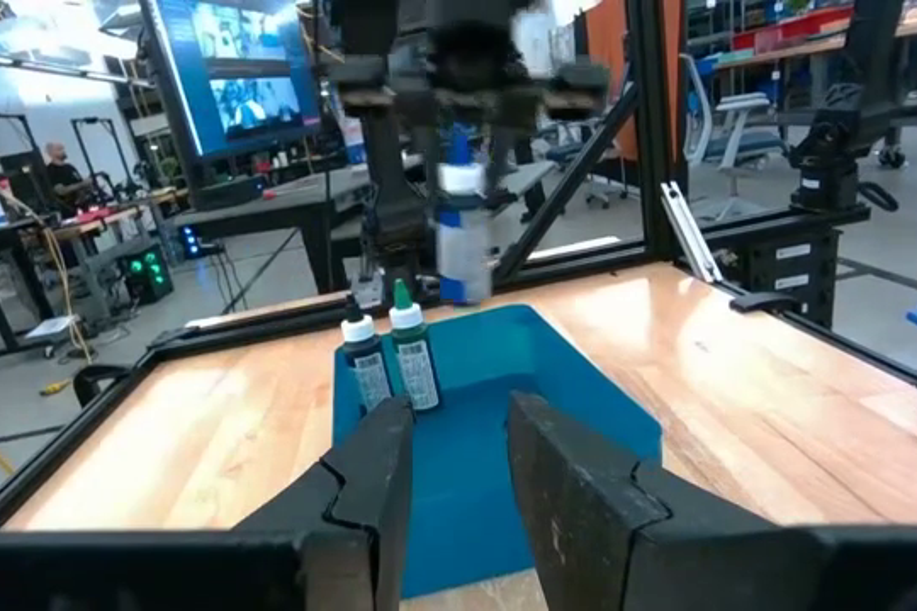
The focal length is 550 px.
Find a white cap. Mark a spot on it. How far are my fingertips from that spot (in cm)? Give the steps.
Where the fingertips would meet: at (454, 407), depth ≈ 11.0 cm
White cap: at (461, 177), depth ≈ 36.2 cm
Ahead = object depth - fingertip depth = 36.2 - 11.0 = 25.2 cm
Right of the fingertips ≈ 2.7 cm
Down from the fingertips ≈ -10.7 cm
Straight-line distance = √(ahead² + right² + down²) = √(25.2² + 2.7² + (-10.7)²) = 27.5 cm
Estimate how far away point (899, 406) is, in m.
0.368
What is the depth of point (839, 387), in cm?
39.8
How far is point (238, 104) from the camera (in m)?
1.309
